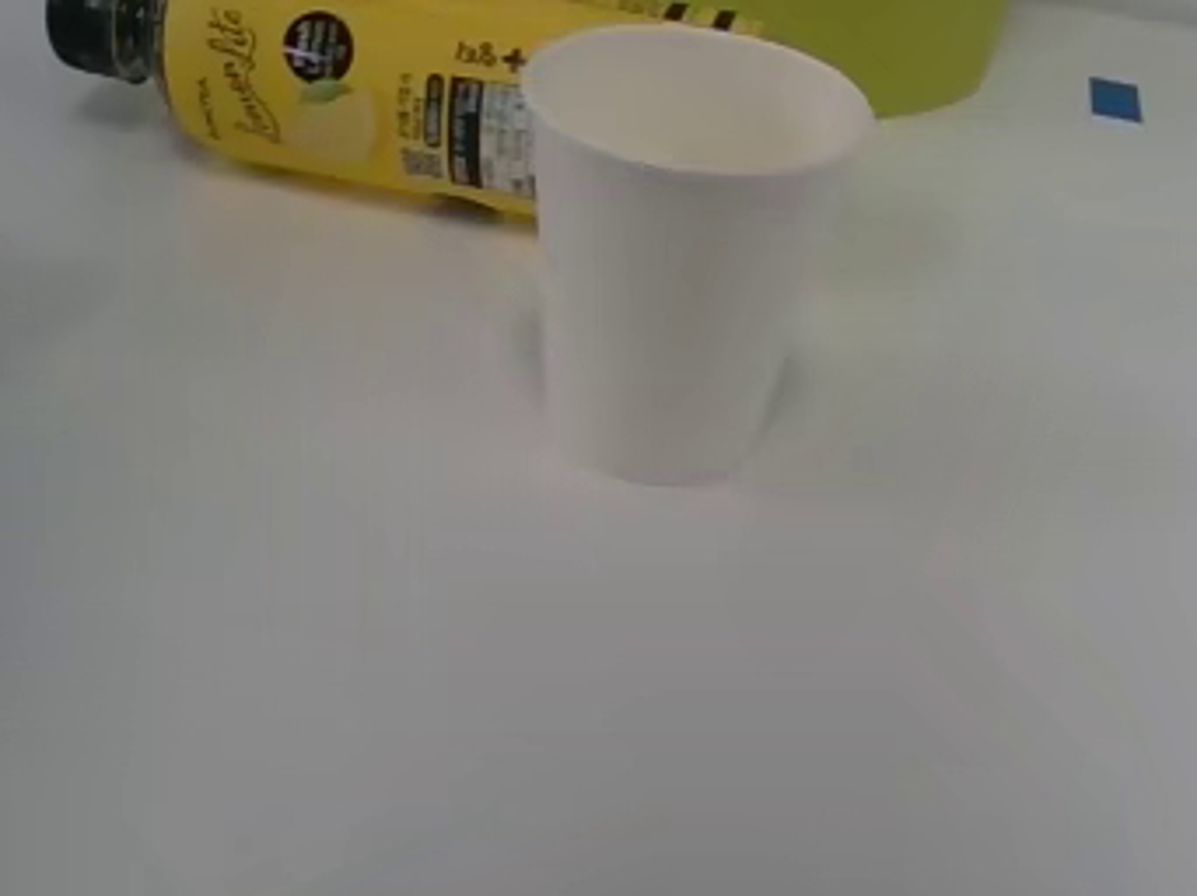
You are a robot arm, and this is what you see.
Question: Let me know the length of the paper cup. Report lengths in millimeters.
Answer: 98 millimetres

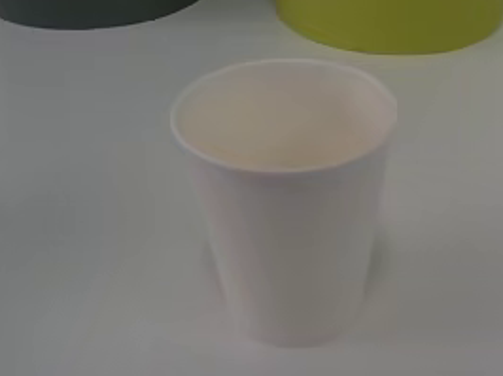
Question: Let me know the length of the upright white paper cup. Report lengths in millimeters.
Answer: 98 millimetres

